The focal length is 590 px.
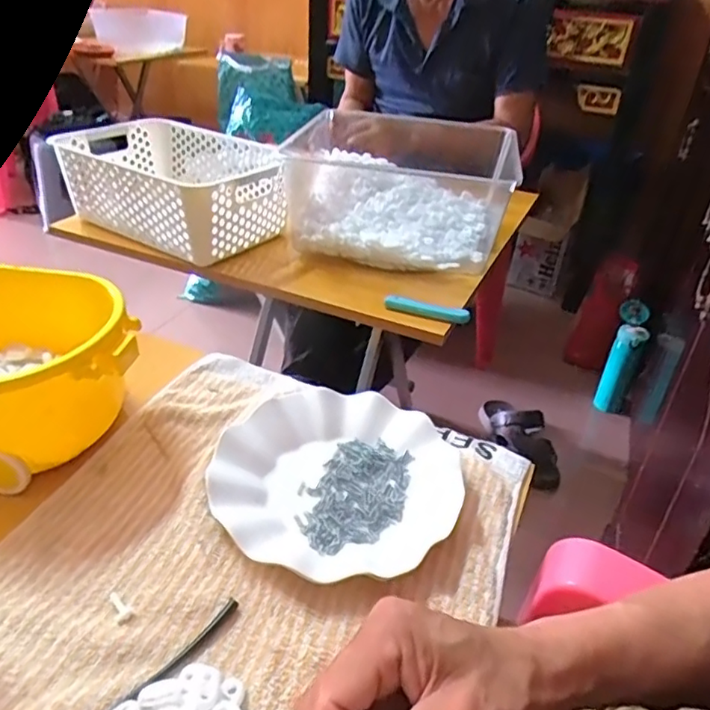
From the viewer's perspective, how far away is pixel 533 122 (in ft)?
4.20

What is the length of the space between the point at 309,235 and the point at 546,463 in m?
0.70

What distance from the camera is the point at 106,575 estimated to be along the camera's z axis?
0.38m

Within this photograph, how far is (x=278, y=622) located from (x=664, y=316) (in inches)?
46.51

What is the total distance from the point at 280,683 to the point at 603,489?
3.291 ft

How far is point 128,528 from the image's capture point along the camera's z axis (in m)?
0.41

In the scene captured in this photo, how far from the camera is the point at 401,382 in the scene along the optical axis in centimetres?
131.4

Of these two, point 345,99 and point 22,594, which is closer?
point 22,594

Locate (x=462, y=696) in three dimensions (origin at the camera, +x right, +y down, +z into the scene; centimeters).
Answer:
(4.4, 14.0, 24.3)

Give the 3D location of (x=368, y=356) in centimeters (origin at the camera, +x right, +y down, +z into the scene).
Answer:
(2.6, 0.3, 109.3)

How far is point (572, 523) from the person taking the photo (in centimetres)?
112.6

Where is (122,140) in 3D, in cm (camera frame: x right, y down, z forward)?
(-35.3, -32.7, 89.9)

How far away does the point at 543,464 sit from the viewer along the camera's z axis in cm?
118.8

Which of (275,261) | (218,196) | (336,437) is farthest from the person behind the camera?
(275,261)

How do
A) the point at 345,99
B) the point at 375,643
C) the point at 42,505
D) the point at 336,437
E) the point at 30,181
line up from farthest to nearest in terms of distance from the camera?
the point at 30,181 → the point at 345,99 → the point at 336,437 → the point at 42,505 → the point at 375,643

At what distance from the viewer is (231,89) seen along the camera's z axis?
1685 mm

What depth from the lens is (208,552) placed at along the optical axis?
39.7 centimetres

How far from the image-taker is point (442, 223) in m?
0.87

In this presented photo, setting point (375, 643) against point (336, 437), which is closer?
point (375, 643)

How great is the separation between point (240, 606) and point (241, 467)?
0.352ft

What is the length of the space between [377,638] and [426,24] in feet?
4.05

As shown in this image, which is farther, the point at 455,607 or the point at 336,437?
the point at 336,437

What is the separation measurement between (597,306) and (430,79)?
0.75m
